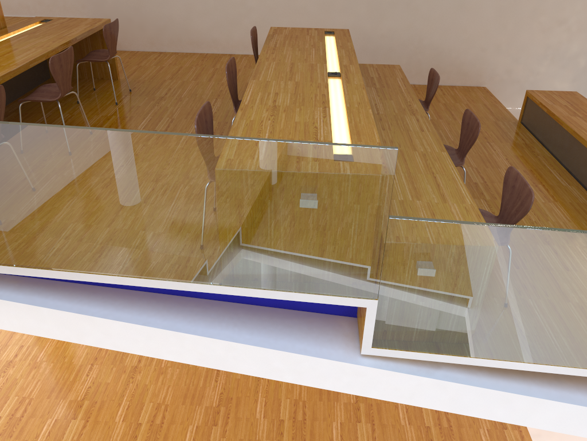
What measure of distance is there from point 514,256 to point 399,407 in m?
3.34

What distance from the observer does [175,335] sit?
2.62 meters

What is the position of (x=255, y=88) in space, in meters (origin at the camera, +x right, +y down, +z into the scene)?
(-0.24, -0.84, 3.22)

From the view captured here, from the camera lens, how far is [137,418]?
5.07 m

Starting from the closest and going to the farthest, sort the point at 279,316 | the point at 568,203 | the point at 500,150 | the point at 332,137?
the point at 332,137 → the point at 279,316 → the point at 568,203 → the point at 500,150

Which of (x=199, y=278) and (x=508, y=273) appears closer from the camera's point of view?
(x=508, y=273)

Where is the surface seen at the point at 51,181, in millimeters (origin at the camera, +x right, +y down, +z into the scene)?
(-1087, -174, 2286)

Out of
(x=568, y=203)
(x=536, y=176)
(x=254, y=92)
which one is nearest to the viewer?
(x=254, y=92)

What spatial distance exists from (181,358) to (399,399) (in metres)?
1.17

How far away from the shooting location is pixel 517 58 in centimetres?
637

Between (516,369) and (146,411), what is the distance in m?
3.88

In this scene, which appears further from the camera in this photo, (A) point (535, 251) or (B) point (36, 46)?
(B) point (36, 46)

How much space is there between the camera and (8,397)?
526cm

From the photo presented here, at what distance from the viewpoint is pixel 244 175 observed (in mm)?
2158

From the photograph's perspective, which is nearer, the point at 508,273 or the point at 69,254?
the point at 508,273

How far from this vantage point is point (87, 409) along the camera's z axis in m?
5.16

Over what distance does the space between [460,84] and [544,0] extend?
4.25ft

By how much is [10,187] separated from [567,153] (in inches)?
169

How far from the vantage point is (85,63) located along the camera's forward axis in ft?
17.4

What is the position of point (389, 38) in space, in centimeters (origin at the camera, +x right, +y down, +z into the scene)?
(119, -226, 630)

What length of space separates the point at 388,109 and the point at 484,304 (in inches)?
76.9

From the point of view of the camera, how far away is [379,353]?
8.49ft

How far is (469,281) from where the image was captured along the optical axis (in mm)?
2302
